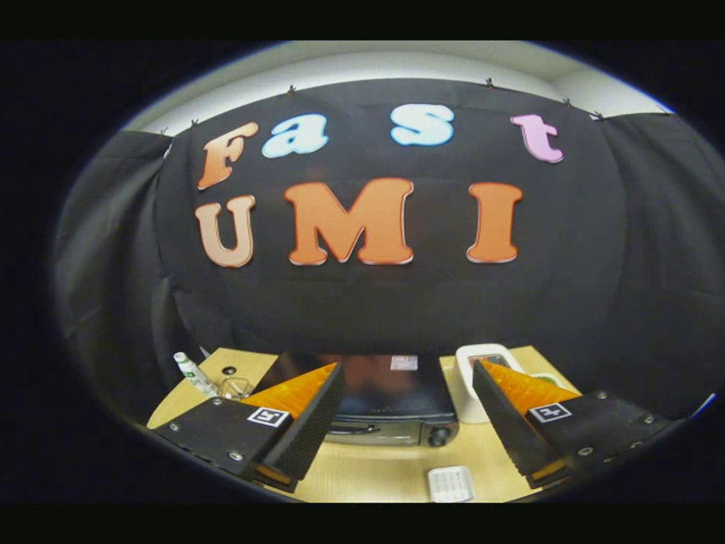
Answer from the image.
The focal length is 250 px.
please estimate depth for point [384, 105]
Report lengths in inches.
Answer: 25.0in
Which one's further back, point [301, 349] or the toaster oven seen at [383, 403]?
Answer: point [301, 349]
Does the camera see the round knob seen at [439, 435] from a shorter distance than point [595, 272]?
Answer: yes
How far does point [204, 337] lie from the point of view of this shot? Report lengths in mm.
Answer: 1003mm
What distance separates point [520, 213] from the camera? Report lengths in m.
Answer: 0.647m
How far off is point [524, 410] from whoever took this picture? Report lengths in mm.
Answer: 71mm
